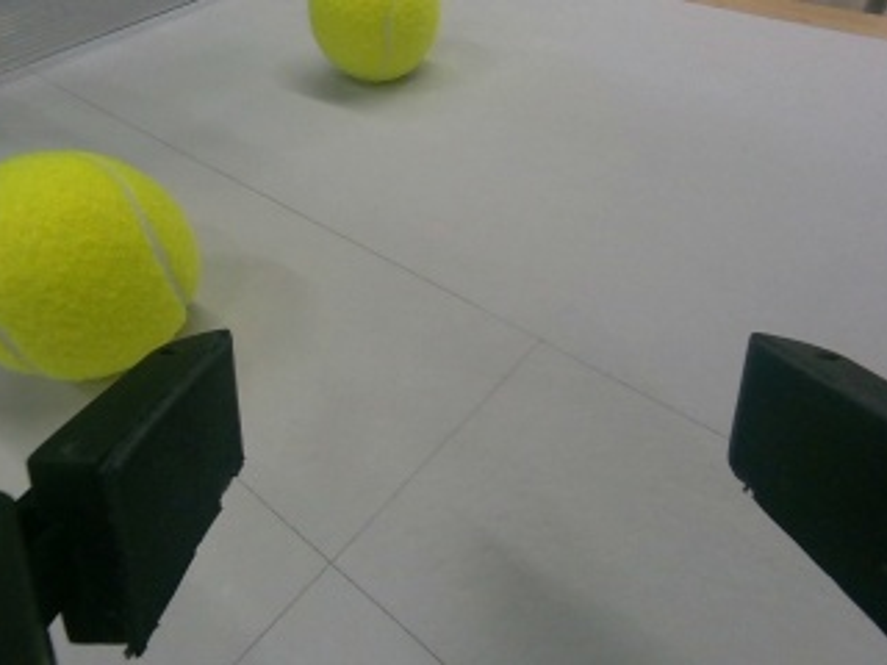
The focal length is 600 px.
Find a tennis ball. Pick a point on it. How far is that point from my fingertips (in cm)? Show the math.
Where the fingertips would meet: pixel (476, 367), depth ≈ 11.2 cm
Tennis ball: pixel (65, 245), depth ≈ 15.2 cm
Forward = object depth − fingertip depth = 15.2 − 11.2 = 4.0 cm
Right of the fingertips ≈ -10.1 cm
Down from the fingertips ≈ -2.9 cm
Distance = √(forward² + right² + down²) = √(4.0² + (-10.1)² + (-2.9)²) = 11.2 cm
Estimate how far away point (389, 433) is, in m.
0.174
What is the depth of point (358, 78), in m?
0.318
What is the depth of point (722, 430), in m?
0.169
